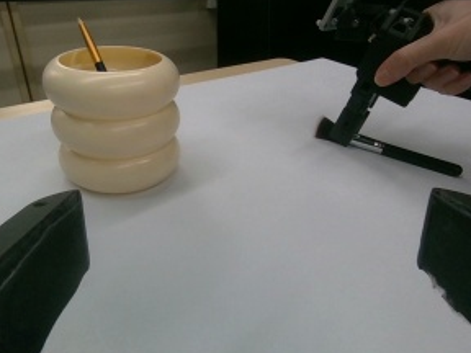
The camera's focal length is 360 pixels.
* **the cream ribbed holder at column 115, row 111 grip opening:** 3.8 inches
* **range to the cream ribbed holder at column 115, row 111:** 9.8 inches
